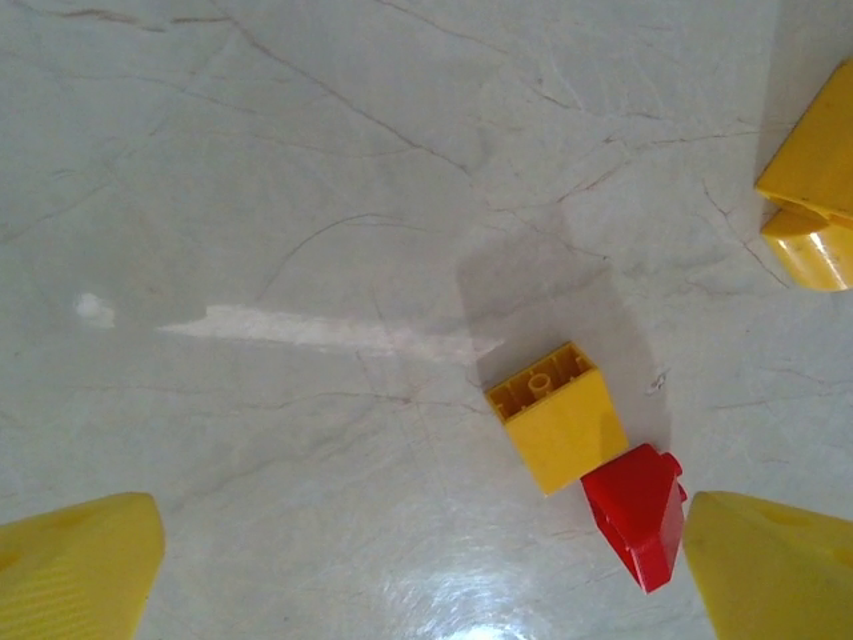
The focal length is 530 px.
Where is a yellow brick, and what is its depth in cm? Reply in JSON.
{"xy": [556, 416], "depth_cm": 15.1}
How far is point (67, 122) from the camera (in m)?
0.100
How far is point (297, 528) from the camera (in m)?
0.166
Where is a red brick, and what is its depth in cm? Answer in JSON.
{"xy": [637, 511], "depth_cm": 17.5}
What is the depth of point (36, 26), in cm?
9.3
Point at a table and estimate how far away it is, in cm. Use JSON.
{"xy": [267, 200], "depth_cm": 11.7}
